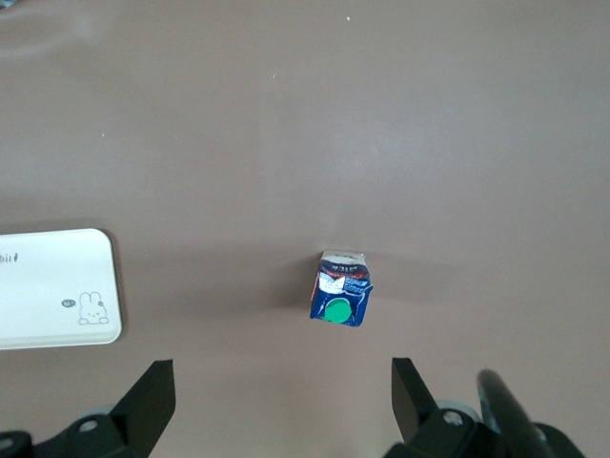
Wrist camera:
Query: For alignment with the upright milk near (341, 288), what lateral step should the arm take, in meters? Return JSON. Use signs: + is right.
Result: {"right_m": 0.057}
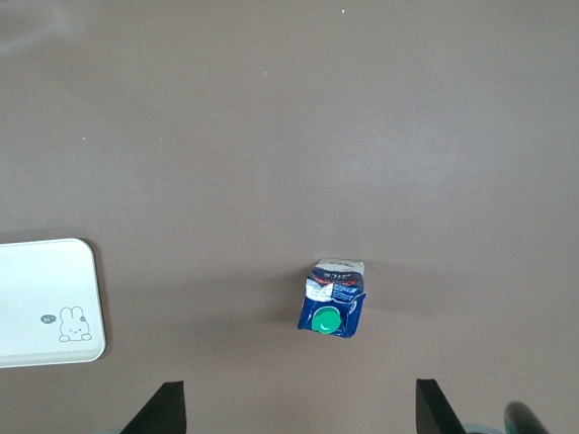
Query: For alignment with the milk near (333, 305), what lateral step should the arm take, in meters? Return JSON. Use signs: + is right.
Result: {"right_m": 0.022}
